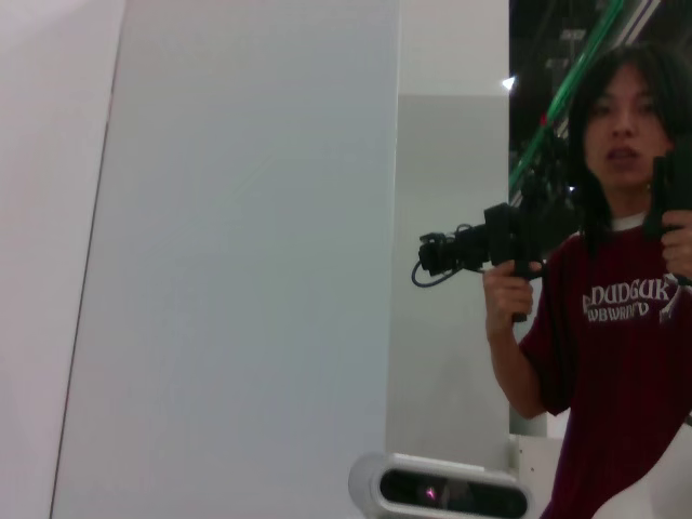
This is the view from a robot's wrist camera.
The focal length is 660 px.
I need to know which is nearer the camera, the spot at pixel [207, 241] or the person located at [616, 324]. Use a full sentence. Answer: When the spot at pixel [207, 241] and the person located at [616, 324] are compared by distance to the camera, the closer is the spot at pixel [207, 241].
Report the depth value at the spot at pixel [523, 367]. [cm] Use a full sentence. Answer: The depth of the spot at pixel [523, 367] is 113.5cm.
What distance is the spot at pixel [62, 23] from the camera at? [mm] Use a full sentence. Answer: The camera sees the spot at pixel [62, 23] at a depth of 747mm.
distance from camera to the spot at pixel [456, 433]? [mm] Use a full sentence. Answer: The camera is separated from the spot at pixel [456, 433] by 1763mm.
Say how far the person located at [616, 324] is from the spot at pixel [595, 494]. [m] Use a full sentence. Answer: Taking depth into account, the person located at [616, 324] and the spot at pixel [595, 494] are 0.268m apart.
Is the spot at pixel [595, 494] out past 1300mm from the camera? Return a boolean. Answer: false
